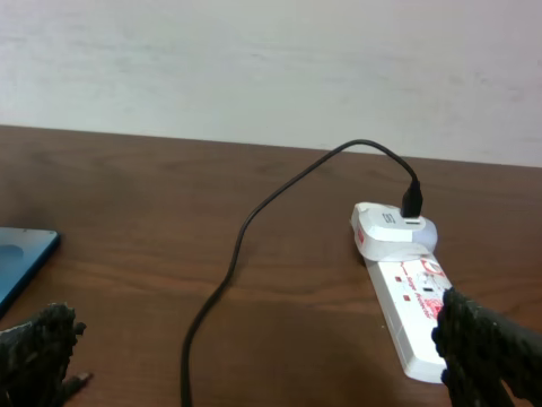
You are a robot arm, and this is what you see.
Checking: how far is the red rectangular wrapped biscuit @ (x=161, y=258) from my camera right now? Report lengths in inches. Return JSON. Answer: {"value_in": null}
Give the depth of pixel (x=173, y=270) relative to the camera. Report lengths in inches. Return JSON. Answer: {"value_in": 13.3}
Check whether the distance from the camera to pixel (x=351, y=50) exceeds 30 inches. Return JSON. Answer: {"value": false}
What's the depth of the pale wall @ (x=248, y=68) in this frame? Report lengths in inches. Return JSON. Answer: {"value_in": 21.7}
